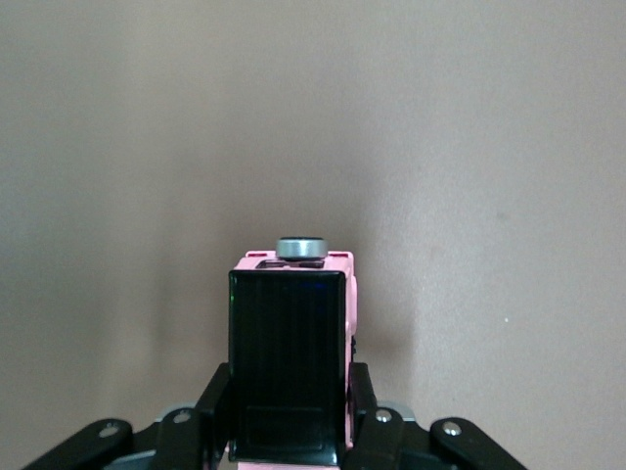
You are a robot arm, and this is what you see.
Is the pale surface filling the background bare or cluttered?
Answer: Bare
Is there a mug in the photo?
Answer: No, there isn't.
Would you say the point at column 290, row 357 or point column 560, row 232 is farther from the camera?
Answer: point column 560, row 232
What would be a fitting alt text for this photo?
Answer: A pink and black device with black arms at either side, seen against a plain greyish surface.
